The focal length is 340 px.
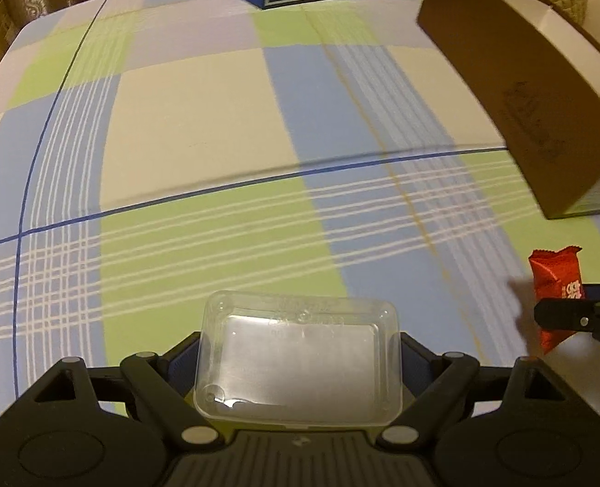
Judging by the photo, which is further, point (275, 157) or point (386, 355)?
point (275, 157)

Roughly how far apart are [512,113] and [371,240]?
0.214 m

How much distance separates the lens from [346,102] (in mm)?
285

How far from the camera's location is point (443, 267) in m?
0.218

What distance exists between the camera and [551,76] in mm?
210

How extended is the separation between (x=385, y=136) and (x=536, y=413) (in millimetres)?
250

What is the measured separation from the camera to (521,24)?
0.728ft

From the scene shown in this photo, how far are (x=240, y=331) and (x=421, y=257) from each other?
14.0 cm

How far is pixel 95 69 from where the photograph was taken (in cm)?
28.3

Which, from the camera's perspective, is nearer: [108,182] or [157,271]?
[157,271]

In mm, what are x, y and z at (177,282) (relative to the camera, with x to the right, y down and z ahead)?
(-72, 23, 194)

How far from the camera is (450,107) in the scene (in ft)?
1.004

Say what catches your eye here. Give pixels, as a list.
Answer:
- clear plastic box [300, 367]

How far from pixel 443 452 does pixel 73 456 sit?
2.74 inches

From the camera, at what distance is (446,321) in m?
0.199

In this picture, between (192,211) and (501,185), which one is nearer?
(192,211)

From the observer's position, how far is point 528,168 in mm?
268

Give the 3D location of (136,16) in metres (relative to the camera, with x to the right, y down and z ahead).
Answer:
(-0.216, -0.304, 0.343)
